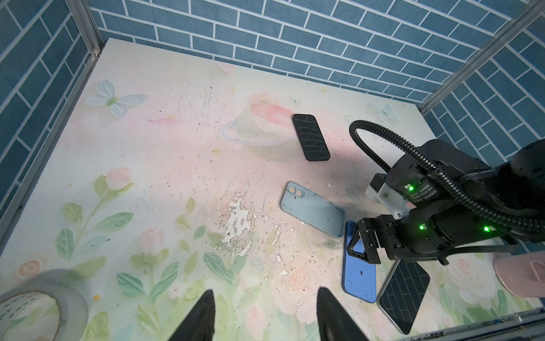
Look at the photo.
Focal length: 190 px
Input: If the items were listed from top to bottom as they appear in the image, would the black phone located at (x=309, y=134) come after the tape roll?
Output: no
Input: To tow the tape roll toward the nearer side edge of the picture, do you pull it left?
Output: yes
Input: Sweeping the tape roll farther from the blue phone located at (x=358, y=271): fingers go on which side of the tape roll, left or right, in the camera view?
Output: right
Input: In a re-render with exponential distance fog, which would show weaker contrast, the blue phone located at (x=358, y=271) or the tape roll?
Output: the blue phone
Input: With y measured upward from the image's bottom edge, which of the black phone located at (x=309, y=134) or the blue phone located at (x=358, y=271) comes first when sorting by y descending?
Output: the black phone
